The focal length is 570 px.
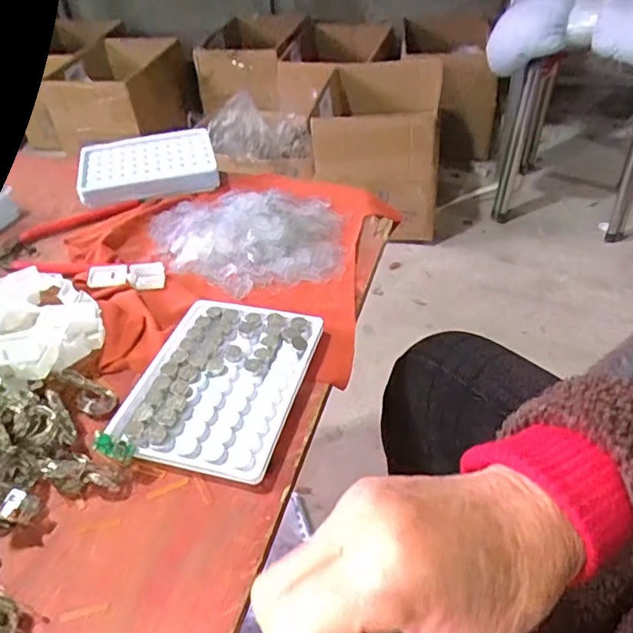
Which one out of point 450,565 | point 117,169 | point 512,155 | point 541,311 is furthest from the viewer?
point 512,155

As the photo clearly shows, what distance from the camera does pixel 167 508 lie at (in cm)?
29.5

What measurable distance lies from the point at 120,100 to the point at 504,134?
3.755ft

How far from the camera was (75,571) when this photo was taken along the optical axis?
0.891 ft

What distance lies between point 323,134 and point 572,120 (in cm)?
99.7

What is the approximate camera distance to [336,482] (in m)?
0.915

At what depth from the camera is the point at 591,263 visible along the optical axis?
4.121 feet

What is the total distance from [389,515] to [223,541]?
4.61 inches

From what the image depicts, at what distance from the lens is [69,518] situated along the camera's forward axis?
0.955 ft

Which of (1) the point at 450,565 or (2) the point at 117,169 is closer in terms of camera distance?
(1) the point at 450,565

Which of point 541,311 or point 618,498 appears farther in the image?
point 541,311

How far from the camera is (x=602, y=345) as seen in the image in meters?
1.076

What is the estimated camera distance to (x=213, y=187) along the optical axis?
565 mm

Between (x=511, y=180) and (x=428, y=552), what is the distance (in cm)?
143.4

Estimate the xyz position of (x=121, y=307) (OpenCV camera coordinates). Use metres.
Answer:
(-0.142, -0.006, 0.411)

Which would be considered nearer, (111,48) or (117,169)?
(117,169)

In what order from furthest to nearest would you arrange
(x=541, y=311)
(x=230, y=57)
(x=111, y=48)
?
(x=111, y=48), (x=230, y=57), (x=541, y=311)

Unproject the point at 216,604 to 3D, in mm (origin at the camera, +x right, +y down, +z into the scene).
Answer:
(-46, 131, 257)

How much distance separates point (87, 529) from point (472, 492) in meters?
0.193

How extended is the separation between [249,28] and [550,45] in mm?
1435

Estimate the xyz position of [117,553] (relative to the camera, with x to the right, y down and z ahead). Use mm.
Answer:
(-98, 117, 278)

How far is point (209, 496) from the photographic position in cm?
29.7

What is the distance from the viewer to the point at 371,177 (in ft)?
4.271
